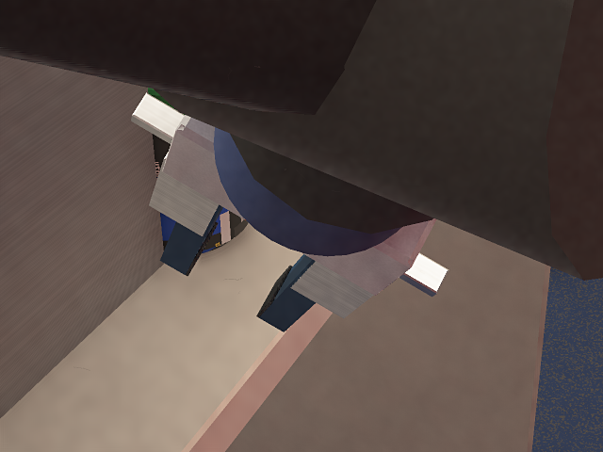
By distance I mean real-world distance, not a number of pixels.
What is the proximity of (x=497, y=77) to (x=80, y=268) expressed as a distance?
44.4 cm

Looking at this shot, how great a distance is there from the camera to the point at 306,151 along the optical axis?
0.240 m

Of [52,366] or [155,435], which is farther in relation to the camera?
[52,366]

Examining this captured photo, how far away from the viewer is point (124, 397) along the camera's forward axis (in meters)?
0.592

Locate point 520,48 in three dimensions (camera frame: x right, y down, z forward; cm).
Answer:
(3.2, -2.6, 18.6)

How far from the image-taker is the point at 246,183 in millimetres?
321

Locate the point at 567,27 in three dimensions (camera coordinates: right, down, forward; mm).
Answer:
(38, -28, 181)

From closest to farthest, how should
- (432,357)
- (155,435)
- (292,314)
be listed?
(292,314) → (155,435) → (432,357)

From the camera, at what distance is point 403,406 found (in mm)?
1283

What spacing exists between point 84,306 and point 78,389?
44mm

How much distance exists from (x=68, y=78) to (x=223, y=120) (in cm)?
32.6

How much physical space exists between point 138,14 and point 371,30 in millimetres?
38

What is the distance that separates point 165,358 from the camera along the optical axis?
0.616 meters

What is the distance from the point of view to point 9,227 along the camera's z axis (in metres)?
0.553

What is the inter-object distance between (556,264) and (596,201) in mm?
14

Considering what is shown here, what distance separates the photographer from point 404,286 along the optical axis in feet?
3.949

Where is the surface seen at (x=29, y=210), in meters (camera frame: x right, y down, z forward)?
(-0.120, -0.007, 0.563)

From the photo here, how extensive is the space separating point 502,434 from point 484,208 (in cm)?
106.8

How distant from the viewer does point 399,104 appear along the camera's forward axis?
205mm

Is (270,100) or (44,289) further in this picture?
(44,289)

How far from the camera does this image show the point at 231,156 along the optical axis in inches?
12.71

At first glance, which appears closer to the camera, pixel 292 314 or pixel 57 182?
pixel 292 314

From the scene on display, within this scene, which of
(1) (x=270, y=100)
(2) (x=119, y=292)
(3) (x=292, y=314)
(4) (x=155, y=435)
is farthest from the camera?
(2) (x=119, y=292)
